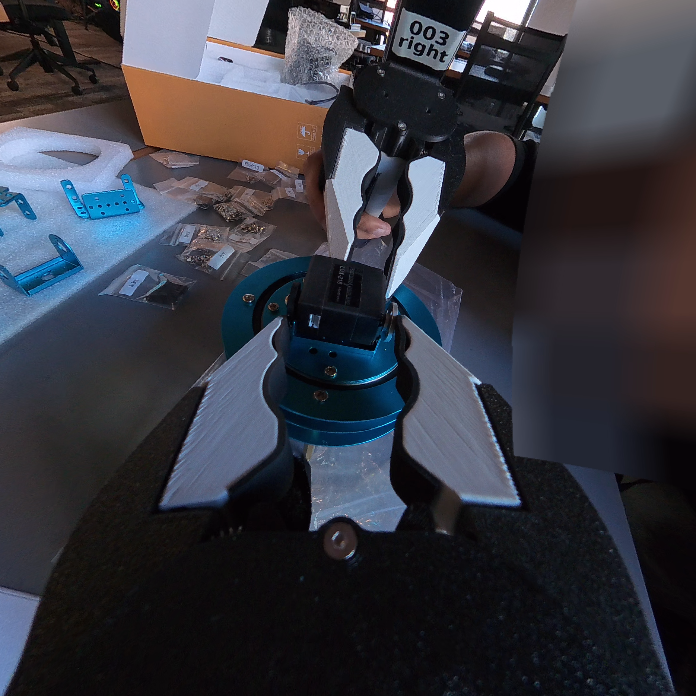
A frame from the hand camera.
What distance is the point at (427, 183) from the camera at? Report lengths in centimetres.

19.0

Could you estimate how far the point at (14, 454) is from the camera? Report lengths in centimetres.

16.1

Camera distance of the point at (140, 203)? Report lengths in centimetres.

31.9

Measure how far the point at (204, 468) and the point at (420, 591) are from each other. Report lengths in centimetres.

4.9

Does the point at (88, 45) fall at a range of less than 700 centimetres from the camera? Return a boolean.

true

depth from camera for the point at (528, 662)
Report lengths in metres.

0.040

